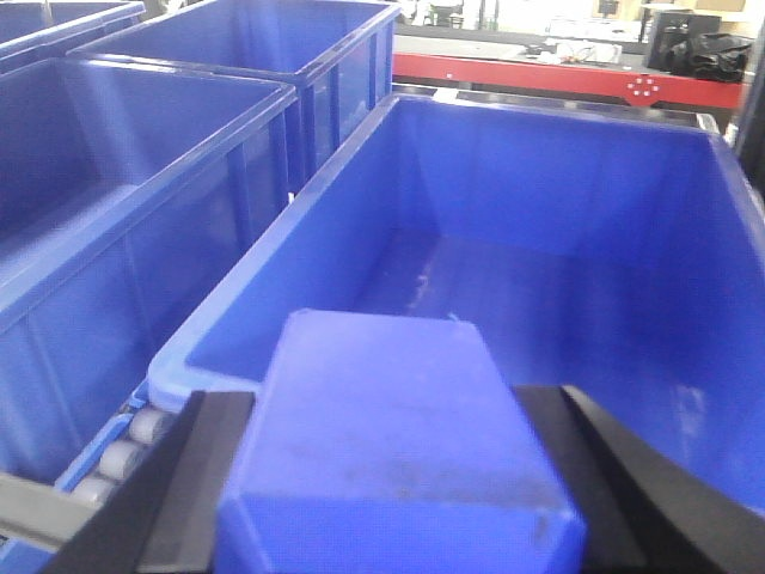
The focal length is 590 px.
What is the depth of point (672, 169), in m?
0.61
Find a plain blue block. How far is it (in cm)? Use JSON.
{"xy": [391, 457], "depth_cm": 7.0}
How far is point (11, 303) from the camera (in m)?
0.36
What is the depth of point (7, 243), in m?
0.70
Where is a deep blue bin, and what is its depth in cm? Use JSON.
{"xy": [595, 242], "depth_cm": 66.1}
